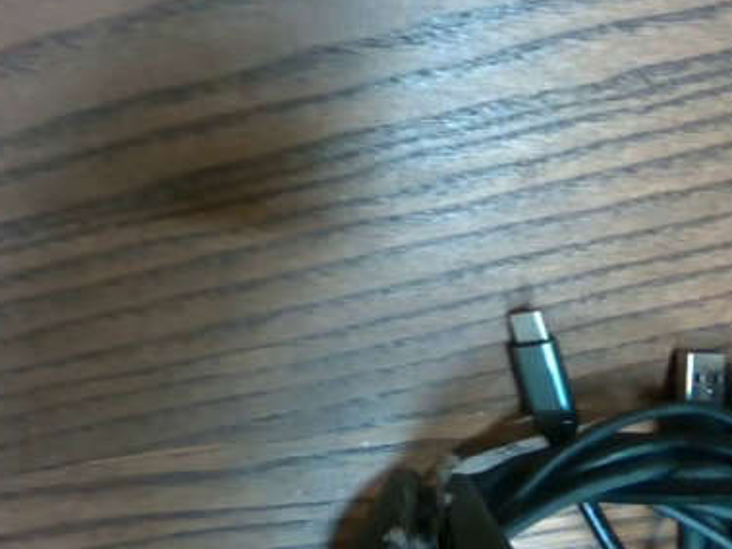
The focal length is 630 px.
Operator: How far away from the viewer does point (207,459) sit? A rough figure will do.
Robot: 15 cm
